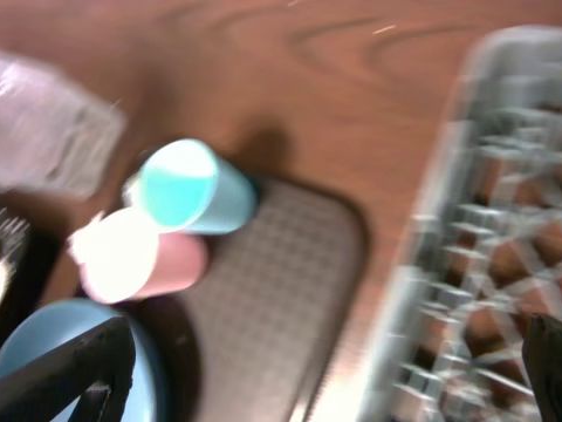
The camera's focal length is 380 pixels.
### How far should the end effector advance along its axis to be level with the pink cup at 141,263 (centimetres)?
I'd say 20 cm.

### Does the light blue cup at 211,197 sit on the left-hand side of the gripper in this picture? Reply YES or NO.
YES

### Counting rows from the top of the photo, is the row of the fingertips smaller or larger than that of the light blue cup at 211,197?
The row number is larger for the fingertips.

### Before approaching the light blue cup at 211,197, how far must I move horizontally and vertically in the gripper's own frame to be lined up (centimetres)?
The gripper should go 10 cm to the left and 5 cm down.

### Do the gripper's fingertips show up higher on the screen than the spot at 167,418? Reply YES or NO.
YES.

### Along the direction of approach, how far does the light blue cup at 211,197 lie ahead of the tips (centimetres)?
The light blue cup at 211,197: 21 cm.

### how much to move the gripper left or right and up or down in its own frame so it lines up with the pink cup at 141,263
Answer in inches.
The in-plane displacement from the gripper axis to the pink cup at 141,263 amounts to 6 in to the left and 4 in down.

